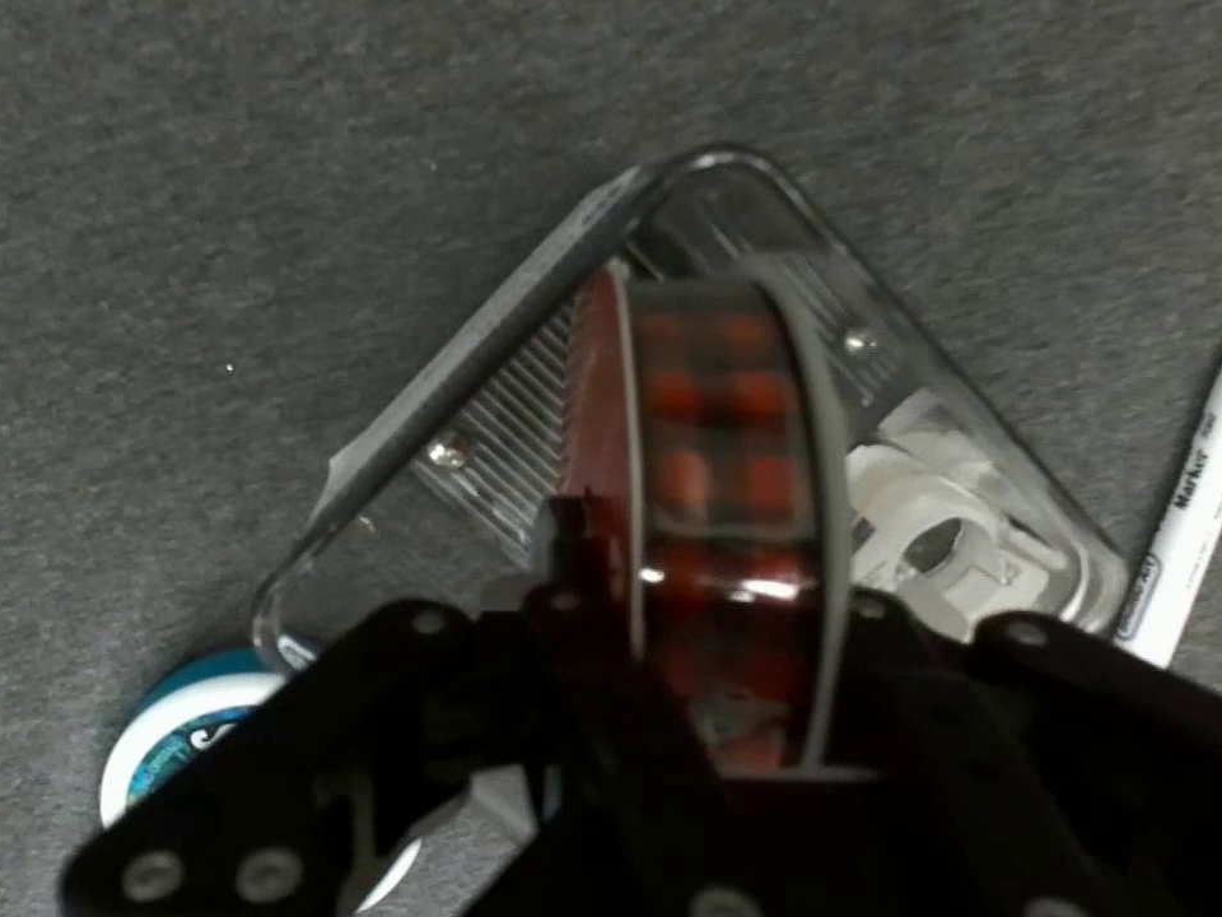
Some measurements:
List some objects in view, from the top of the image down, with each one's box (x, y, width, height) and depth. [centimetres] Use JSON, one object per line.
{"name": "clear plastic container", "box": [255, 148, 872, 519], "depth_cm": 21.6}
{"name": "blue and white spool", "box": [99, 651, 321, 258], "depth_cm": 21.4}

